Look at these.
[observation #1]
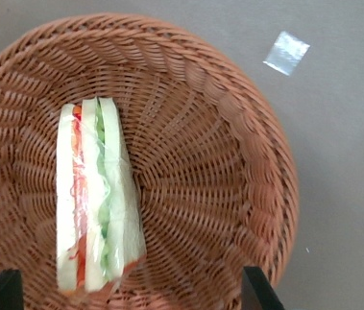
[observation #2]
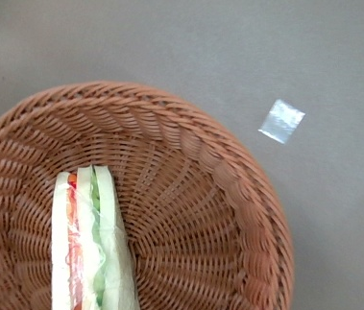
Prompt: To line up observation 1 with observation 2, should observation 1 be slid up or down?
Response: down

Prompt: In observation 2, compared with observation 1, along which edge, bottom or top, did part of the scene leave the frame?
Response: bottom

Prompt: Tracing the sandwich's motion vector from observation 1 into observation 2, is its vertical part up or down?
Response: down

